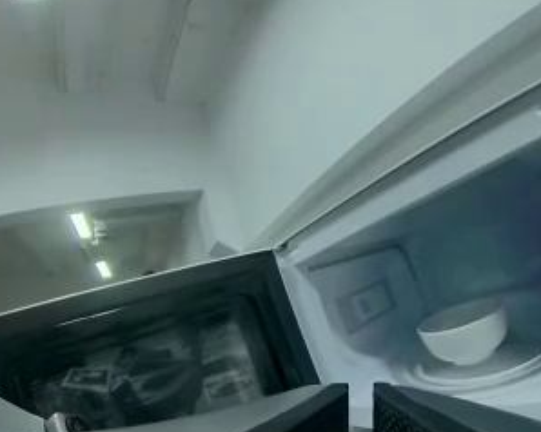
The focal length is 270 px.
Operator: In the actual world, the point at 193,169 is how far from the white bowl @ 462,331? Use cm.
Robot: 256.0 centimeters.
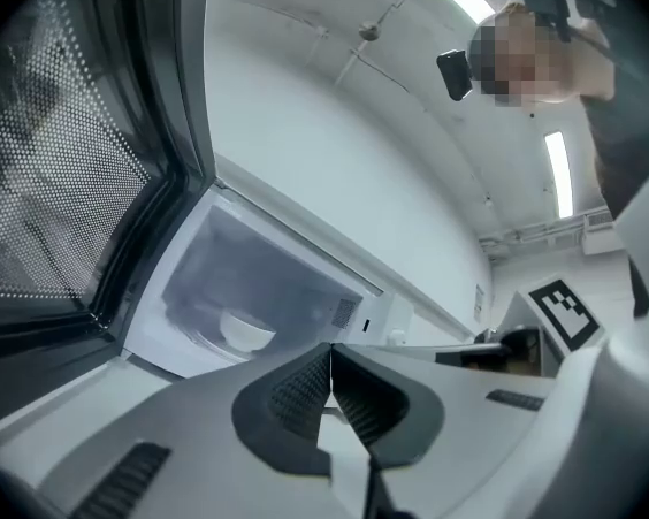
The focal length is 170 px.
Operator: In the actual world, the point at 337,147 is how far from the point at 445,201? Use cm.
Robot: 170.0 centimeters.
